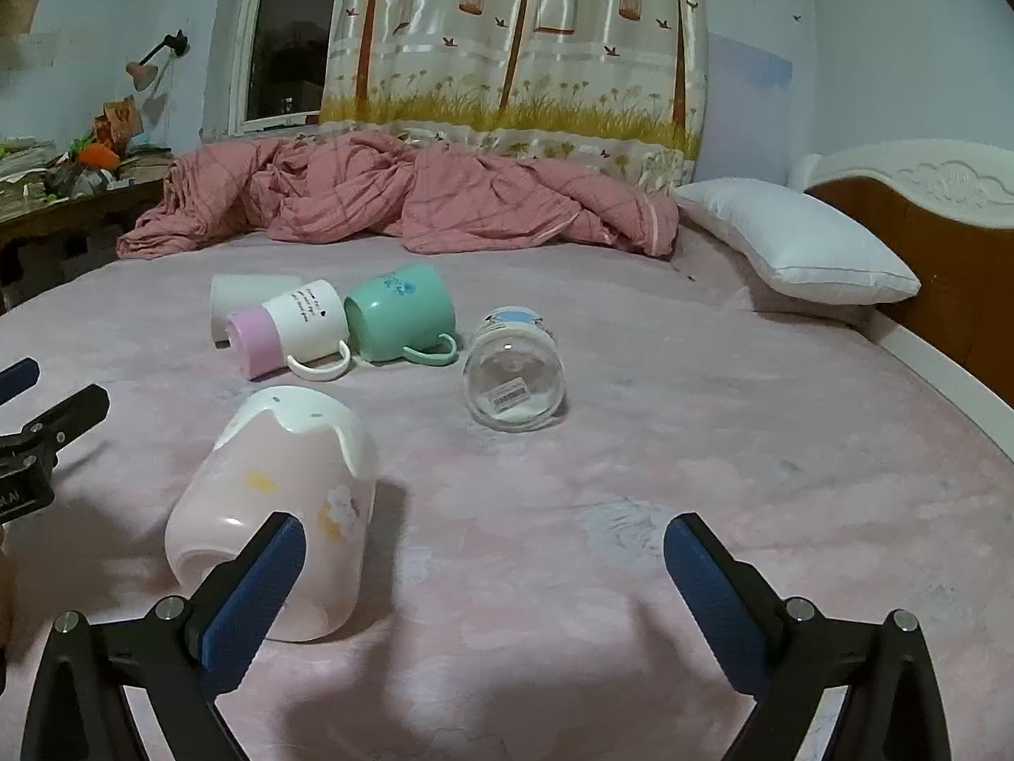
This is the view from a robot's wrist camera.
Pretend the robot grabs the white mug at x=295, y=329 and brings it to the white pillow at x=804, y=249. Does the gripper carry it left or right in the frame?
Right.
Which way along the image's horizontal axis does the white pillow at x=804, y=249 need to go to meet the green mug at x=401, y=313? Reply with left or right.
Left.
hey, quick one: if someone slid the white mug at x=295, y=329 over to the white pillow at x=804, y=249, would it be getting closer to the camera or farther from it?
Farther.
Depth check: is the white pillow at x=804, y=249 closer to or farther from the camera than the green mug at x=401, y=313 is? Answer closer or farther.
Farther.
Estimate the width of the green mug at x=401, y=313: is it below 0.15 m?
Yes.
